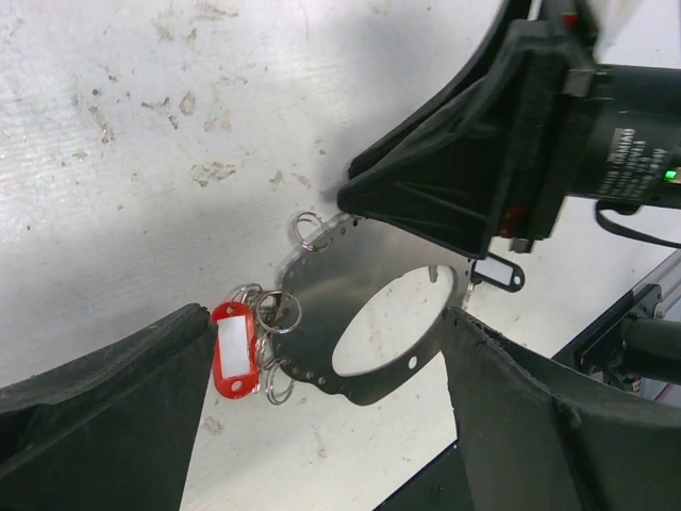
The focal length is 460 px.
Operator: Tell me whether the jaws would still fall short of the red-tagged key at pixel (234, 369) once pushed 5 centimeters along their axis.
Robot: No.
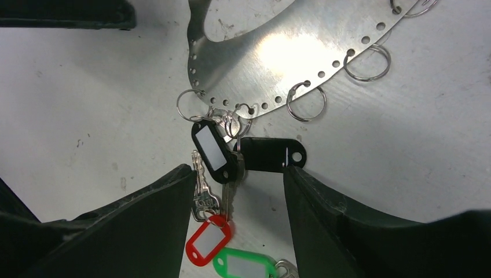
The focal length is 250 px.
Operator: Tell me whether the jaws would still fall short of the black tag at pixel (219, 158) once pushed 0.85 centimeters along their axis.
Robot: Yes.
